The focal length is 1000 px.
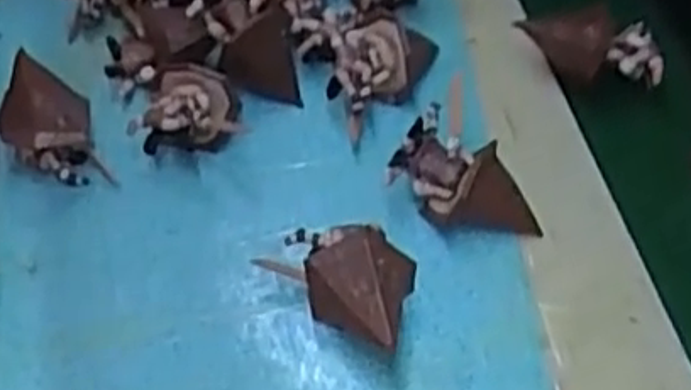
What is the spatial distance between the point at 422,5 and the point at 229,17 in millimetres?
162

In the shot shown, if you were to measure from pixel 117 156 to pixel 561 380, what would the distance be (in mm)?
340

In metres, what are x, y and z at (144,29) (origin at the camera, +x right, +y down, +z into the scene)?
(-0.152, -0.125, 0.757)

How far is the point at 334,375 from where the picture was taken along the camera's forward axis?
611 mm

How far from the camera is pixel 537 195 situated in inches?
27.44

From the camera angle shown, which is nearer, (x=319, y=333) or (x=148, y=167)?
(x=319, y=333)

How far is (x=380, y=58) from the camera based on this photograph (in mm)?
727

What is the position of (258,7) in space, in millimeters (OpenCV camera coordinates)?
(-65, -140, 747)

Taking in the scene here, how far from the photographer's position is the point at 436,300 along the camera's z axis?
0.633 meters

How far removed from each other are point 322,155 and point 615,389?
0.259 metres

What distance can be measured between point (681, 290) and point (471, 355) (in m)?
0.177

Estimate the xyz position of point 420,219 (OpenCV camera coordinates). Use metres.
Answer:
(0.051, 0.017, 0.678)

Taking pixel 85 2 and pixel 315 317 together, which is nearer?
pixel 315 317

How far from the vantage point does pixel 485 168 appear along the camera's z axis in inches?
25.94

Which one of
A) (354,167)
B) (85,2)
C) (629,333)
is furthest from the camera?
(85,2)

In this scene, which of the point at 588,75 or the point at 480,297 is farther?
the point at 588,75

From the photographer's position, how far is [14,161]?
71.7 centimetres

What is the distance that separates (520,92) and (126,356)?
35.3cm

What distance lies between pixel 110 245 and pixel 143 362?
4.28 inches

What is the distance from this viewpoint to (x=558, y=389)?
1.945 feet

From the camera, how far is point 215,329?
0.636 meters

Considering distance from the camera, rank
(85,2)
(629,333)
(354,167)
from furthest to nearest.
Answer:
(85,2) → (354,167) → (629,333)

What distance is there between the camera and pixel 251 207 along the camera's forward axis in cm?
69.4
